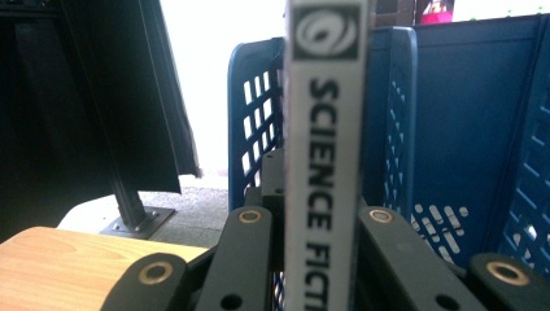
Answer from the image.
What's the camera's distance to the point at 156,240? 1.39 metres.
is the point at 509,138 behind the point at 502,271 depth-wise Yes.
Say whether the point at 219,152 is located less than 0.8 metres from the camera that shot this. No.
Estimate depth: the point at 91,214. 1.56 metres.
Using depth, how far is the point at 502,271 from the point at 219,152? 1.83 metres.
I want to know how far the point at 123,122 is from the point at 509,138. 1.43 metres.
